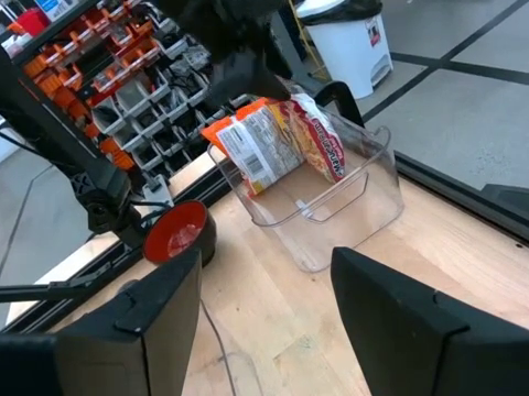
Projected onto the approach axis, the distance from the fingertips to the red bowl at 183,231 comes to 40.0 centimeters.
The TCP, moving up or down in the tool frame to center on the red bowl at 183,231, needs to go 18.2 centimeters down.
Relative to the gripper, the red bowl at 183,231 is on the left.
